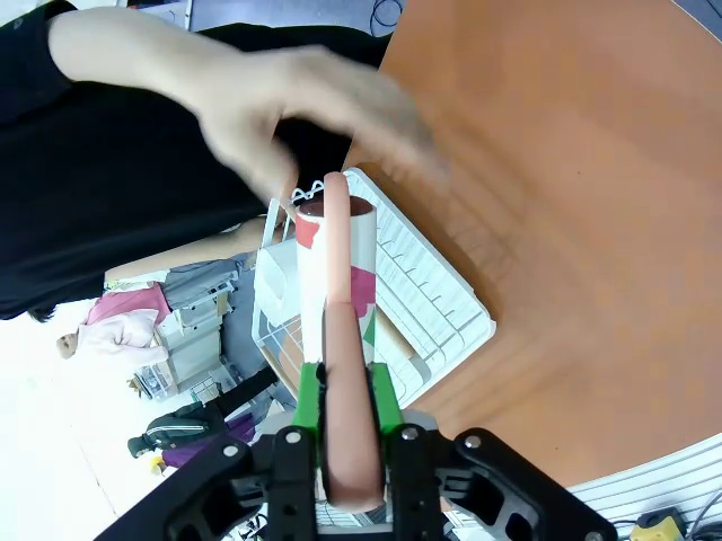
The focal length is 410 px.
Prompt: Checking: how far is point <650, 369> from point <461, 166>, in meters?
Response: About 0.308 m.

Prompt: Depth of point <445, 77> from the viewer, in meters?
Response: Looks like 0.410 m.

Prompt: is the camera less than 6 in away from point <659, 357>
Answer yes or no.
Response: No.

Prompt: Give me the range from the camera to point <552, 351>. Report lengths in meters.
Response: The depth is 0.446 m.

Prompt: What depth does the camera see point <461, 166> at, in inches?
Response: Depth: 17.7 in.

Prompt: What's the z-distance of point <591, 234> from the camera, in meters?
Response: Estimated at 0.357 m.

